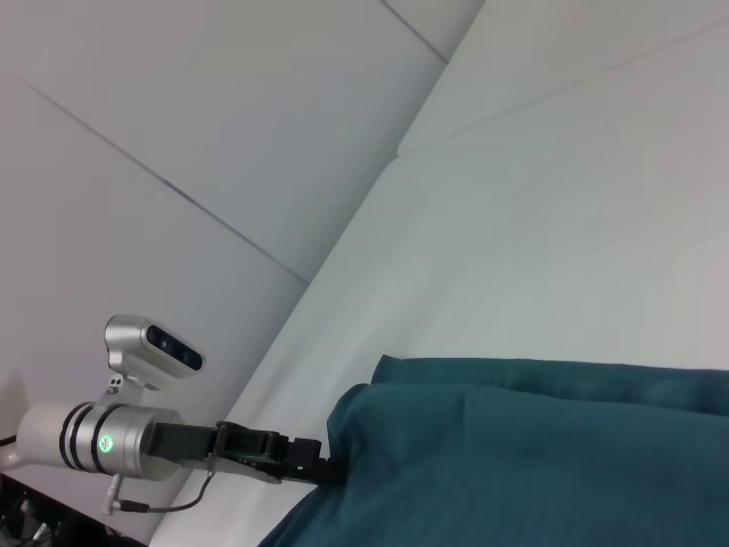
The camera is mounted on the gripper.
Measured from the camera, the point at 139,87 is 0.92 m away.
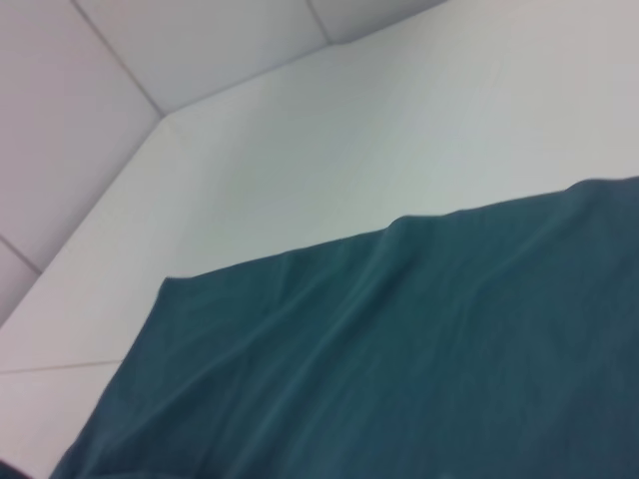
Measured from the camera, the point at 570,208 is 0.45 m away.
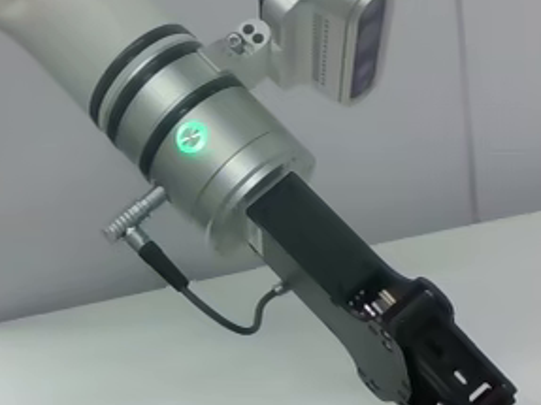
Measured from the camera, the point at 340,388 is 0.64 m away.
